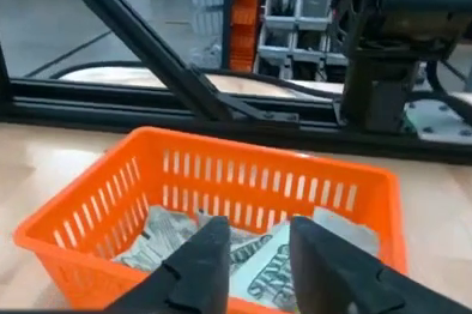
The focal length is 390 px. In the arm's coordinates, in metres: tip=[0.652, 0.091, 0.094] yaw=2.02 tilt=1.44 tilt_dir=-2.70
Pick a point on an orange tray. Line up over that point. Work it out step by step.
Orange tray: pixel (179, 170)
Where the gripper would land: below the picture
Gap right in the picture ≈ -0.035 m
Gap up in the picture ≈ 0.122 m
Picture right, in the arm's axes = (cos(yaw), sin(yaw)) = (cos(2.02), sin(2.02)) = (-0.434, 0.901)
Picture up, in the arm's axes = (-sin(yaw), cos(yaw)) = (-0.901, -0.434)
Move = gap right · picture right + gap up · picture up = -0.035 · (-0.434, 0.901) + 0.122 · (-0.901, -0.434) = (-0.095, -0.084) m
New position = tip + move = (0.652, 0.091) + (-0.095, -0.084) = (0.557, 0.007) m
Length of the move = √((-0.095)² + (-0.084)²) = 0.127 m
Lined up to begin with (within 0.02 m)? 0.127 ≥ 0.02, so no
